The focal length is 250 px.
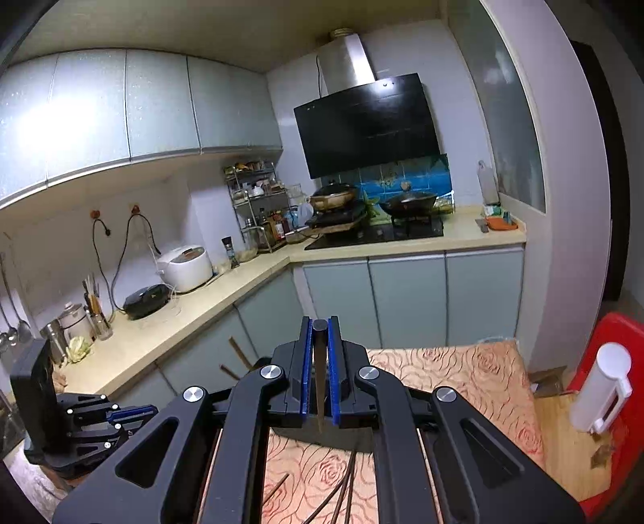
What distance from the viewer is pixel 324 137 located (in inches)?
56.43

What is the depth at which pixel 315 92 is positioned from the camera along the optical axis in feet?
4.679

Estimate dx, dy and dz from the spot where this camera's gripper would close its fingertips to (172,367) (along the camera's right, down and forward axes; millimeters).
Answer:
(-514, 318, 567)

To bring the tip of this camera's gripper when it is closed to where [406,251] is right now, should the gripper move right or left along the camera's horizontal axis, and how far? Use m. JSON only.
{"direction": "right", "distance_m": 0.386}

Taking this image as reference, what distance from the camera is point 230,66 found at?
1.198 metres

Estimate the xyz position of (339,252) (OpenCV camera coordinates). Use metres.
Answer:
(0.098, -0.059, 1.217)

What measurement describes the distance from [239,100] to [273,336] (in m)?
1.464

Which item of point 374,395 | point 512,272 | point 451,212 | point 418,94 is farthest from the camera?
point 451,212

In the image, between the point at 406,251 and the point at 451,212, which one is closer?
the point at 406,251

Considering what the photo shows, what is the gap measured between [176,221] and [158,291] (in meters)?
0.541

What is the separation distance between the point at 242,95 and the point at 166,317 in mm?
1427

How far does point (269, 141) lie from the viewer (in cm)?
156.8

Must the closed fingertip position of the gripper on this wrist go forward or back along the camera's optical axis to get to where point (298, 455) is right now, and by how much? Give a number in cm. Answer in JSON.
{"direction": "forward", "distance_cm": 22.9}

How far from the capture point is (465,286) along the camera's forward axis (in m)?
0.984

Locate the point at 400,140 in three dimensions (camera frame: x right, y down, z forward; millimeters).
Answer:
(469, -721, 1256)

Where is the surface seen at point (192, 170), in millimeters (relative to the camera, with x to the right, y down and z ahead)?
(-737, -546, 1228)

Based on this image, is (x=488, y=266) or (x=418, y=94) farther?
(x=418, y=94)

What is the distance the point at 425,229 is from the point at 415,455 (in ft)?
4.139

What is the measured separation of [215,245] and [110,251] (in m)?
0.648

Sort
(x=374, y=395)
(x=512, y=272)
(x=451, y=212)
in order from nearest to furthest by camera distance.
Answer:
(x=374, y=395) → (x=512, y=272) → (x=451, y=212)

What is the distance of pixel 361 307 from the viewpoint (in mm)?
1274

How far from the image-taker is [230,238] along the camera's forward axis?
1.364 metres

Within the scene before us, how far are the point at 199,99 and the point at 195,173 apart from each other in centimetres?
44.9

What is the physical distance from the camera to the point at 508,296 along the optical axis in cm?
89.9

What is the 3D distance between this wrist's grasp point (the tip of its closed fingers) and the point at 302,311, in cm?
133.9

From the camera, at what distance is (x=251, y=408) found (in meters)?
0.060
